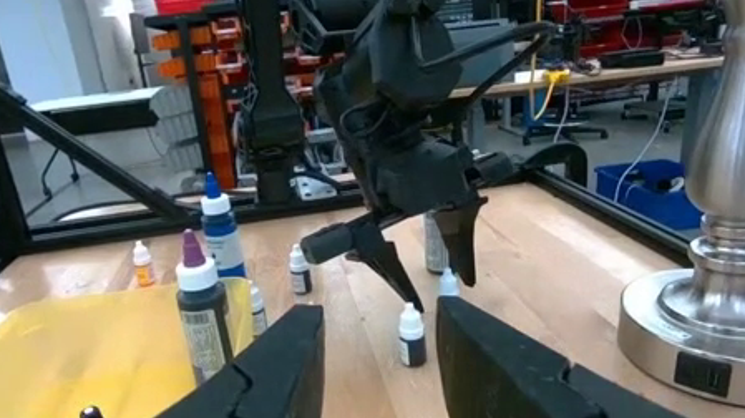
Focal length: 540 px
Checking alignment with the small bottle seen at (413,330): does the arm go left or right?
right
the depth at the small bottle seen at (413,330)? Measure in inches. Digits only.
15.5
